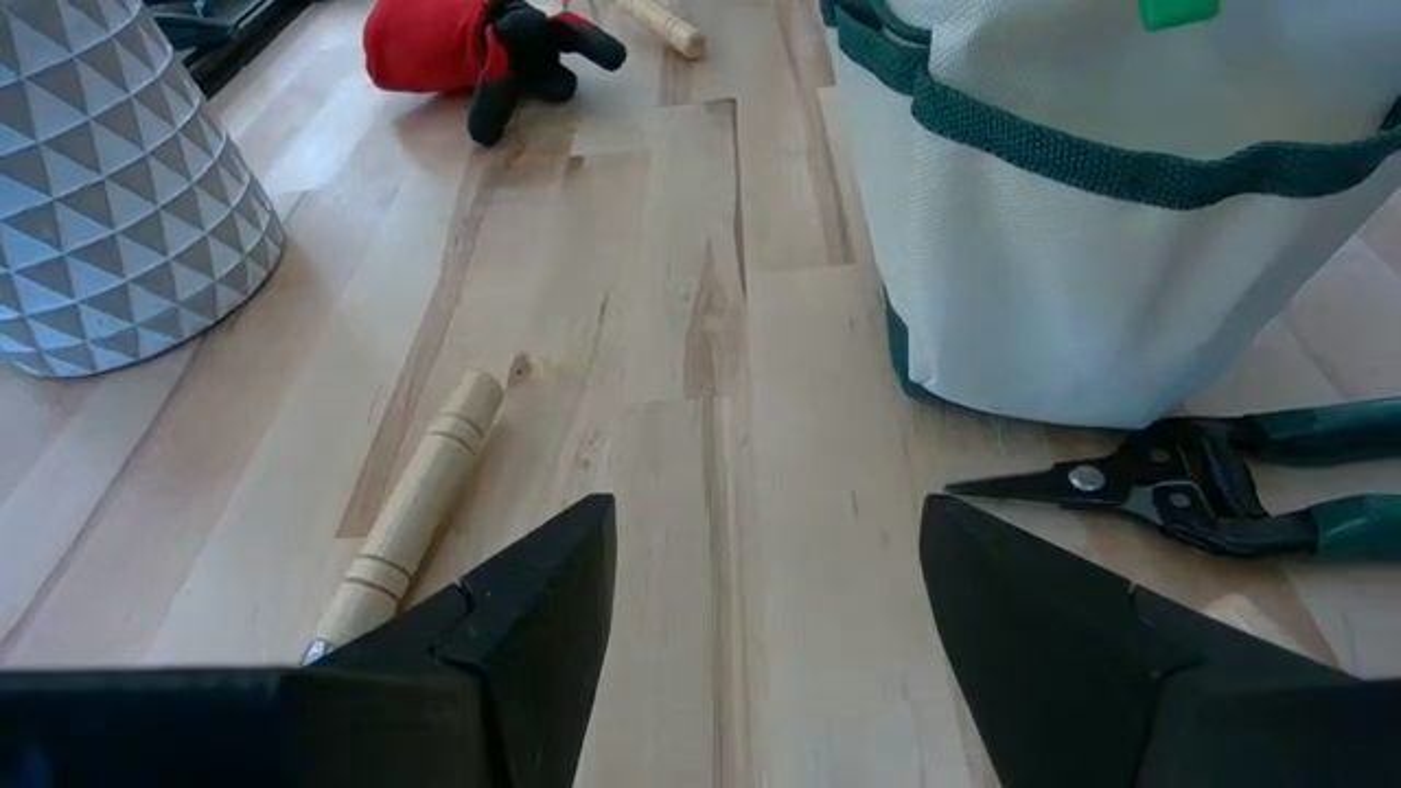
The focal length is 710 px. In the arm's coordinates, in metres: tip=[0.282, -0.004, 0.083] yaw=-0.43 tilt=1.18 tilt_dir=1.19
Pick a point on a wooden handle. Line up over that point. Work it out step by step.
Wooden handle: pixel (381, 570)
Spot straight below the gripper: (791, 736)
Error right in the picture ~ -0.106 m
Error up in the picture ~ 0.042 m
Picture right, in the arm's axes = (cos(yaw), sin(yaw)) = (cos(-0.43), sin(-0.43)) = (0.909, -0.417)
Picture up, in the arm's axes = (-sin(yaw), cos(yaw)) = (0.417, 0.909)
Move = error right * picture right + error up * picture up = -0.106 * (0.909, -0.417) + 0.042 * (0.417, 0.909) = (-0.079, 0.082) m
Target = tip + move = (0.282, -0.004) + (-0.079, 0.082) = (0.203, 0.078) m
Length of the move = sqrt((-0.079)**2 + 0.082**2) = 0.114 m
Lined up before the move (within 0.02 m)? 0.114 >= 0.02, so no
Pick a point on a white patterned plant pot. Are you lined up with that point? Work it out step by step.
White patterned plant pot: pixel (139, 219)
Spot straight below the gripper: (791, 736)
Error right in the picture ~ -0.226 m
Error up in the picture ~ 0.172 m
Picture right, in the arm's axes = (cos(yaw), sin(yaw)) = (cos(-0.43), sin(-0.43)) = (0.909, -0.417)
Picture up, in the arm's axes = (-sin(yaw), cos(yaw)) = (0.417, 0.909)
Move = error right * picture right + error up * picture up = -0.226 * (0.909, -0.417) + 0.172 * (0.417, 0.909) = (-0.134, 0.251) m
Target = tip + move = (0.282, -0.004) + (-0.134, 0.251) = (0.148, 0.247) m
Length of the move = sqrt((-0.134)**2 + 0.251**2) = 0.285 m
Lined up (within 0.02 m)? 0.285 >= 0.02, so no
